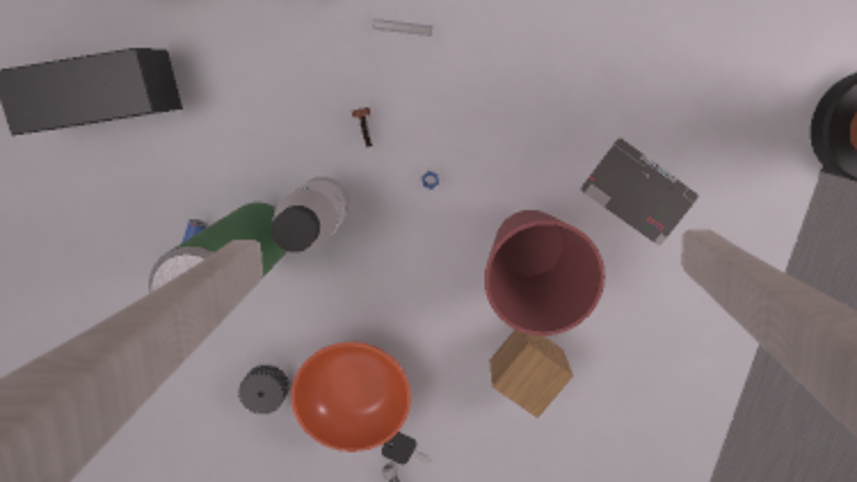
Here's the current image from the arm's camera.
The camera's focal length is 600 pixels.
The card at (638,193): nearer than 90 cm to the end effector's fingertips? yes
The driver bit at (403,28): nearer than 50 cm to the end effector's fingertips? yes
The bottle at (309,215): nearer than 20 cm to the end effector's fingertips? no
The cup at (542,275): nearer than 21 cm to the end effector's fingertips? no
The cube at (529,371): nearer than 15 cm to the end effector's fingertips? no
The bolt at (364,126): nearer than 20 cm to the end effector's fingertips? no
